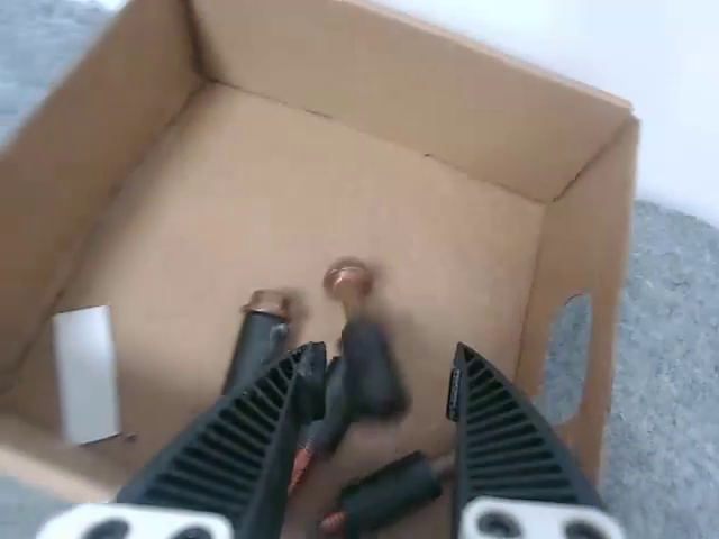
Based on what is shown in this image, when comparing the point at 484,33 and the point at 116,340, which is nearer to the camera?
the point at 116,340

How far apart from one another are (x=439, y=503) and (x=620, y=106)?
0.543 ft

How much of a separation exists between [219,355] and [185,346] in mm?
13

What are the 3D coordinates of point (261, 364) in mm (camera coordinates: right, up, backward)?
(-34, -37, -187)

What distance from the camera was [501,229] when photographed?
9.41 inches

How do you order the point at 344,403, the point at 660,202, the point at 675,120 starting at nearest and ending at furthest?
the point at 344,403 → the point at 675,120 → the point at 660,202

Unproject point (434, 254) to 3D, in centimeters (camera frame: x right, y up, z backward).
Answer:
(3.5, 0.4, -22.7)

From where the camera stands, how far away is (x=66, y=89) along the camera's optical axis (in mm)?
166

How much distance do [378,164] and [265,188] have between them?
0.176 feet

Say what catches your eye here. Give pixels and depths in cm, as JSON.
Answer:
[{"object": "white label", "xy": [84, 376], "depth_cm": 18.8}, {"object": "cardboard box", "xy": [393, 79], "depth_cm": 21.9}]

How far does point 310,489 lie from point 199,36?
18.9 cm

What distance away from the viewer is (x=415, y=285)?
8.68 inches

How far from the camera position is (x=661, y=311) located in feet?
0.775

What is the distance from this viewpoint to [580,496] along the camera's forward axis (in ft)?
0.268

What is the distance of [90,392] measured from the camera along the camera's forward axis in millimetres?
186

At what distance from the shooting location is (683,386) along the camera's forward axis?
0.224 meters

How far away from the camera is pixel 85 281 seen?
200 mm

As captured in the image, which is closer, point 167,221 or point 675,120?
point 167,221
